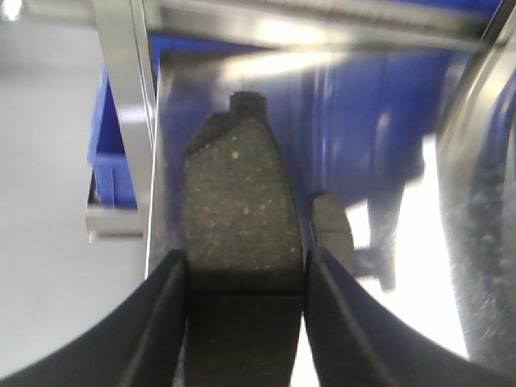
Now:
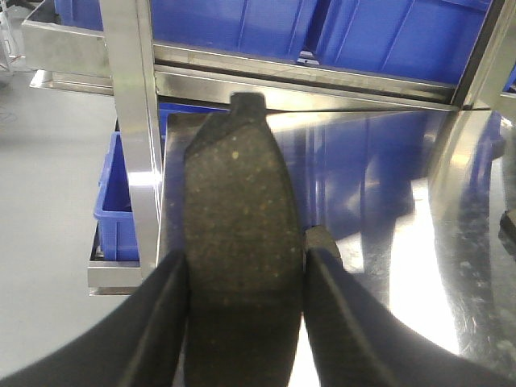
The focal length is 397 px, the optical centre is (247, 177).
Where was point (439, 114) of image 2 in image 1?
[465, 56]
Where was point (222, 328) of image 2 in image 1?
moved
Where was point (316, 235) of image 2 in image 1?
[324, 205]
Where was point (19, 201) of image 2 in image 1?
[14, 138]
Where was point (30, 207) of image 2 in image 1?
[25, 144]
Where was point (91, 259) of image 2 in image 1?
[89, 201]
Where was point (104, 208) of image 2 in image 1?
[98, 149]
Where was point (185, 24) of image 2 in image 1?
out of view
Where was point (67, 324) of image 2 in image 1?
[70, 262]
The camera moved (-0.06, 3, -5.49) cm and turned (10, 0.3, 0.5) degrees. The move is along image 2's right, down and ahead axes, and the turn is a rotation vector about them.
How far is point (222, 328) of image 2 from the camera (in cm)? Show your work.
Same point in image 1: it moved, so can't triangulate
Depth ≈ 10.8 cm
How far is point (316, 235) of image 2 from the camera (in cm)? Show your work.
Same point in image 1: (324, 205)
Lens distortion: small
With the camera's turn undone = (324, 205) rotated by (-10, -0.3, -0.5) degrees = (325, 275)
Parallax in y = 275 − 235 = 40 px
Pixels from centre = 275 − 177 = 98 px
Depth = (focal length × move down − pixels from centre × move ahead) ÷ parallax = (397 × 3 − 98 × (-5.49)) ÷ 40 = (1191 − (-538.02)) ÷ 40 = 1729.02 ÷ 40 = 43.2 cm
